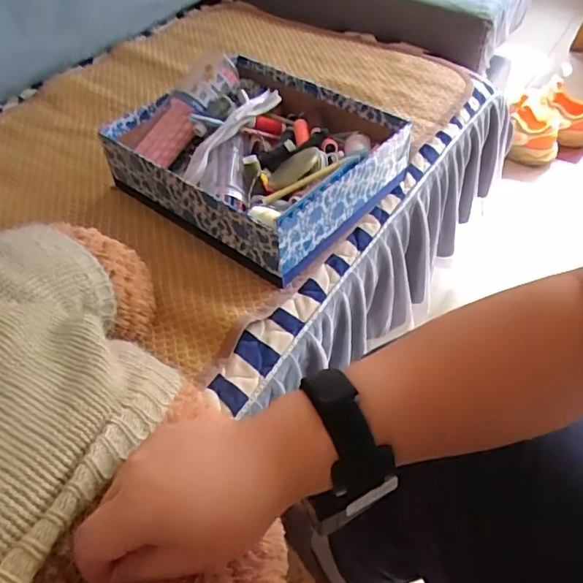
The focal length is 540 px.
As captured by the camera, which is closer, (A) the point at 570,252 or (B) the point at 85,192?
(B) the point at 85,192

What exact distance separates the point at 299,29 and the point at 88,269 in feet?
2.22

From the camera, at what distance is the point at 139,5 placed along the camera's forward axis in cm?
93.1

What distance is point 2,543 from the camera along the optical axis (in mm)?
270

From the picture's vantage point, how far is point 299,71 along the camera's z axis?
2.896 feet

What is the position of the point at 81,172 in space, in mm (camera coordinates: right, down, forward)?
(-272, -154, 705)

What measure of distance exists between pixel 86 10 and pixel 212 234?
1.707ft

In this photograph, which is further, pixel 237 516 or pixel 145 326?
pixel 145 326

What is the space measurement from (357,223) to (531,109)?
37.34 inches

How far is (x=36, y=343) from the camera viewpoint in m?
0.35

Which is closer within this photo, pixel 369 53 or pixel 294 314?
pixel 294 314

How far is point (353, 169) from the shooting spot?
57.7 centimetres

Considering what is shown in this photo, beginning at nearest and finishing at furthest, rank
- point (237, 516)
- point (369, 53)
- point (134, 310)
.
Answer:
1. point (237, 516)
2. point (134, 310)
3. point (369, 53)

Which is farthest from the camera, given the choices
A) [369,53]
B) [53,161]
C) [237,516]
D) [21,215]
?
[369,53]

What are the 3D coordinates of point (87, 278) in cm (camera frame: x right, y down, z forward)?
(-16.7, -1.0, 44.5)

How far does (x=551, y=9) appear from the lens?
2.05m

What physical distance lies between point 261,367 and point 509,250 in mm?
1212

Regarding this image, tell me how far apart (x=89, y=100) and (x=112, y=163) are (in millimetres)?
219

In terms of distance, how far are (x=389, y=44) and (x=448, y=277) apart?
0.44m

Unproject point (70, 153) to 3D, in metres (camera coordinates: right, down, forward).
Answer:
(-0.295, -0.185, 0.728)

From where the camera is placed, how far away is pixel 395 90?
83.0cm

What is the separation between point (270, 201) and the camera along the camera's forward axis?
1.934 ft

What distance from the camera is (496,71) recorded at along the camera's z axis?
111.1cm
